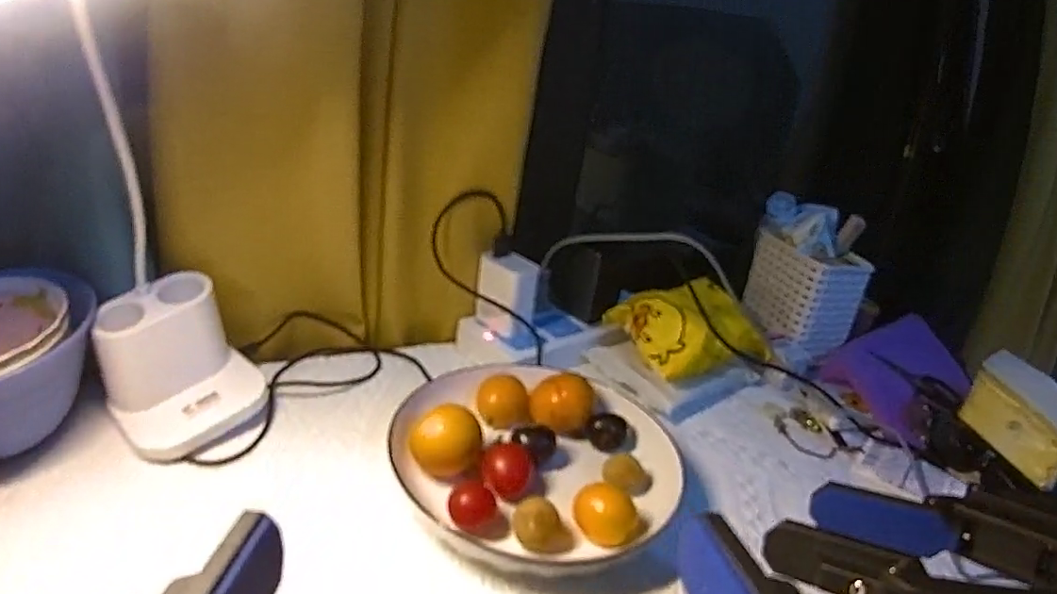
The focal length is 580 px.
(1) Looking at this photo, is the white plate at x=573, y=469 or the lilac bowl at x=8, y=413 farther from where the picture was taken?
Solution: The white plate
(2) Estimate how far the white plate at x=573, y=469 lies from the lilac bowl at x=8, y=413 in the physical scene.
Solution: 347 millimetres
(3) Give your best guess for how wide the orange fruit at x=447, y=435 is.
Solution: 40 millimetres
